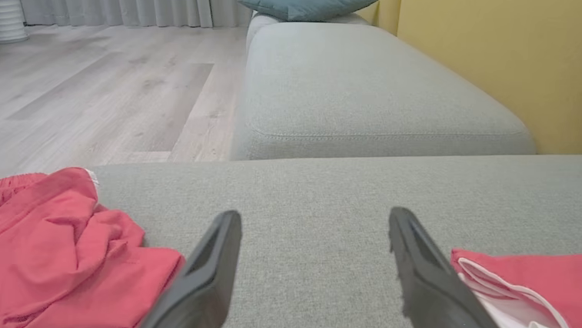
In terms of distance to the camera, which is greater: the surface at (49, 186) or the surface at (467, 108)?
the surface at (467, 108)
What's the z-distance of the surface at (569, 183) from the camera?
0.404m
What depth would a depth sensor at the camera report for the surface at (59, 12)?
3.533m
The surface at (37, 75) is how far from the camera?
2.129m
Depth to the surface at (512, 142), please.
0.667m
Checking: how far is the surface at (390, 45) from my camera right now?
1.187m
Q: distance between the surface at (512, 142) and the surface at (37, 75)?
2.352m
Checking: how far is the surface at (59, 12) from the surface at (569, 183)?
4.178m
